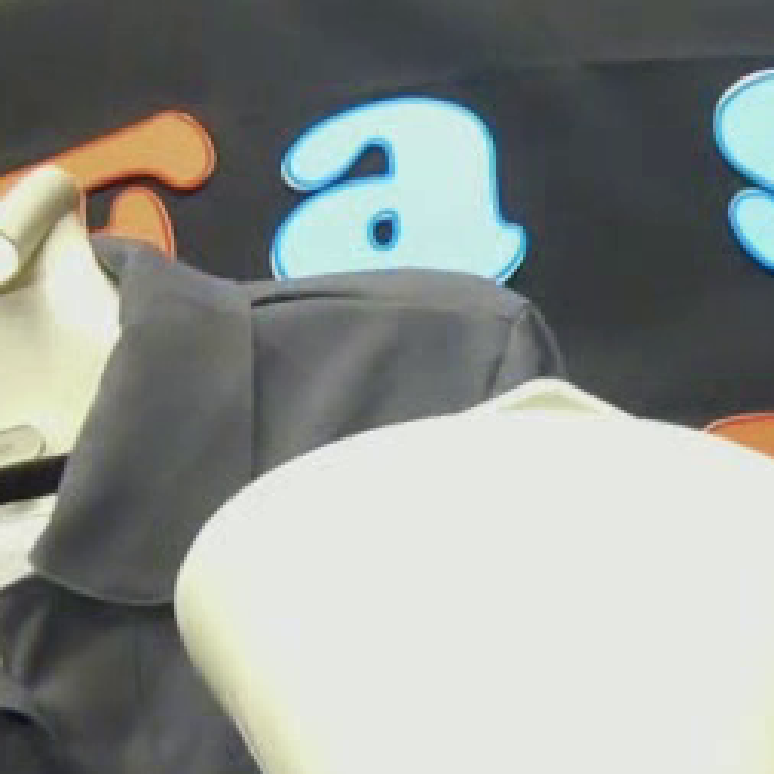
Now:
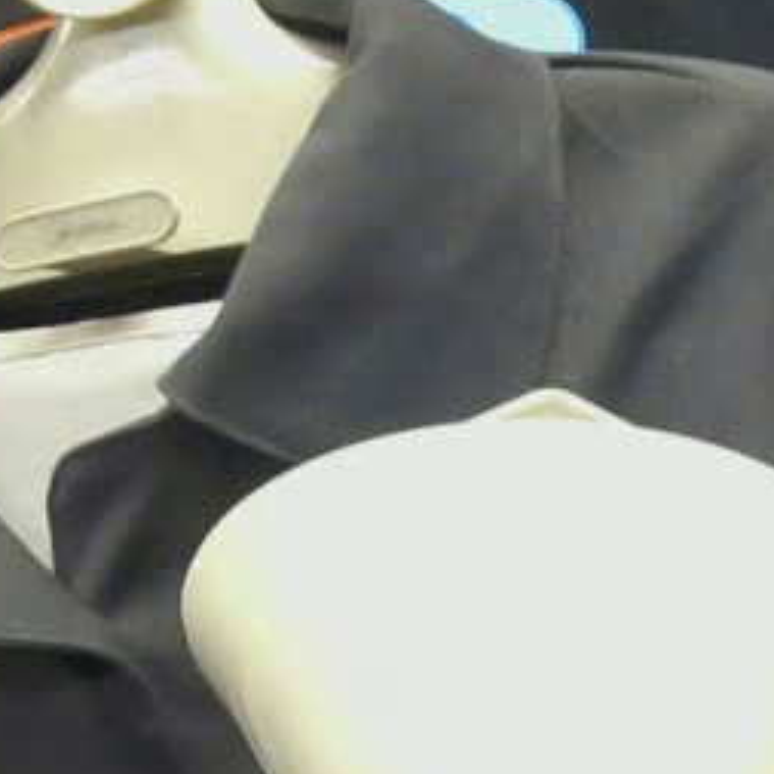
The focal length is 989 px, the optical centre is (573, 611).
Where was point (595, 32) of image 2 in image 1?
[496, 142]
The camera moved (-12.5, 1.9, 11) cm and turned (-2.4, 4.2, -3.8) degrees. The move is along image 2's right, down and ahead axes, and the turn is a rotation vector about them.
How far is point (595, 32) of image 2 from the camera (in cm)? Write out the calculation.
Match in image 1: (496, 142)
Lens distortion: too large to triangulate
Estimated depth ~ 76.3 cm
